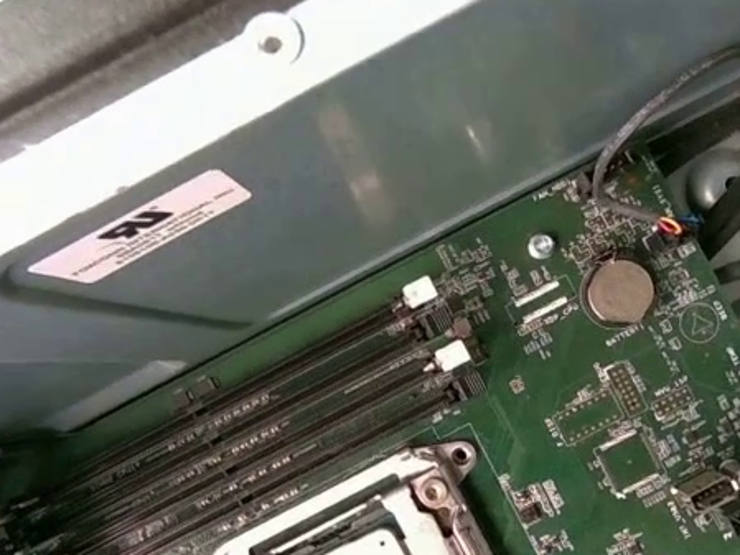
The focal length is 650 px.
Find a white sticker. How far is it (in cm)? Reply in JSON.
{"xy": [211, 193], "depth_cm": 9.5}
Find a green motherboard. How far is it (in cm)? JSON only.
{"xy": [636, 489], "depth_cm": 20.4}
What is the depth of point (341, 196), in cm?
12.7
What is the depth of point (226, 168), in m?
0.09
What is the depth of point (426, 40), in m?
0.08
